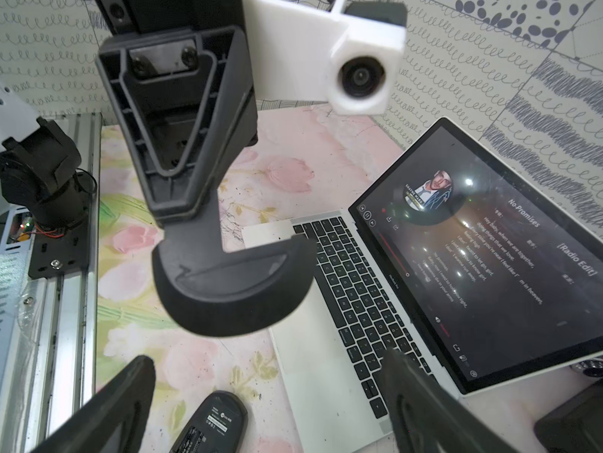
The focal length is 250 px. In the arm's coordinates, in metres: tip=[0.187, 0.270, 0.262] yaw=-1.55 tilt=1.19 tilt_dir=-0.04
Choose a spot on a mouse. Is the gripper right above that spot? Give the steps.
Mouse: at (209, 423)
Spot straight below the gripper: (267, 366)
Error right in the picture ≈ -0.024 m
Error up in the picture ≈ 0.001 m
Picture right, in the arm's axes = (cos(yaw), sin(yaw)) = (cos(-1.55), sin(-1.55)) = (0.021, -1.000)
Picture up, in the arm's axes = (-sin(yaw), cos(yaw)) = (1.000, 0.021)
Move = error right × picture right + error up × picture up = -0.024 × (0.021, -1.000) + 0.001 × (1.000, 0.021) = (0.000, 0.024) m
New position = tip + move = (0.187, 0.270) + (0.000, 0.024) = (0.187, 0.294) m
Distance to move = √(0.000² + 0.024²) = 0.024 m
Lined up (within 0.02 m)? 0.024 ≥ 0.02, so no
